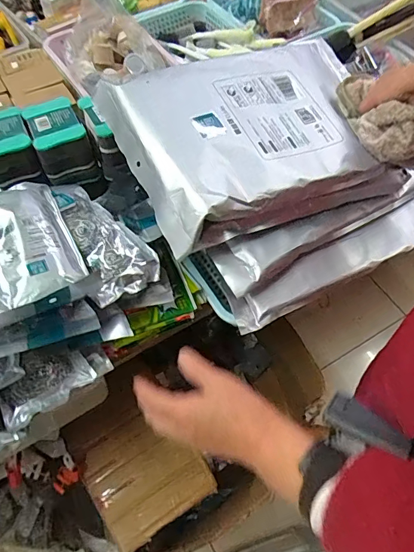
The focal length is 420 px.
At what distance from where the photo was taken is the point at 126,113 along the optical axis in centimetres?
55.5

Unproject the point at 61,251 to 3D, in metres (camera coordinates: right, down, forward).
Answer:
(-0.177, -0.030, 0.512)

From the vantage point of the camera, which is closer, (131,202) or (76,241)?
(76,241)

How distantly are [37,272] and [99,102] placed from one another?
27.6 centimetres

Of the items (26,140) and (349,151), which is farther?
(26,140)

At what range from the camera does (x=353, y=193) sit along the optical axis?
60.5cm

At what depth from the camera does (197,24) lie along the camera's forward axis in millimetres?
1059

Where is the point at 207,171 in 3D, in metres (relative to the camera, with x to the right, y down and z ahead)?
(0.000, -0.129, 0.520)

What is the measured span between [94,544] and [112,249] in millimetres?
668

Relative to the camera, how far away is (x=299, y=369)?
1.046m

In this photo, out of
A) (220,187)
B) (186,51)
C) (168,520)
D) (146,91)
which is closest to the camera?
(220,187)

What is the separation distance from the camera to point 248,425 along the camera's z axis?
13.18 inches

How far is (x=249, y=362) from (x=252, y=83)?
0.680 meters

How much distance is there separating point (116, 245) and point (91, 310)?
3.62 inches

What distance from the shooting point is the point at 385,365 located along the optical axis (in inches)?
23.37

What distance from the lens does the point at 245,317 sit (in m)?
0.583

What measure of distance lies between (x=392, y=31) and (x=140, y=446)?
1021mm

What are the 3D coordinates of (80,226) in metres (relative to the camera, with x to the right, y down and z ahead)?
(-0.168, -0.065, 0.561)

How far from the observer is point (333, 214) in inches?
23.99

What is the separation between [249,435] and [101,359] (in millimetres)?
273

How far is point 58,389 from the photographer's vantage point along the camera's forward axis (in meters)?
0.497

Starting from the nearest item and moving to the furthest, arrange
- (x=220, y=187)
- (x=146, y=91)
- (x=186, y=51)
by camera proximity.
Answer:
1. (x=220, y=187)
2. (x=146, y=91)
3. (x=186, y=51)

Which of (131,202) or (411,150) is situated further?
(131,202)
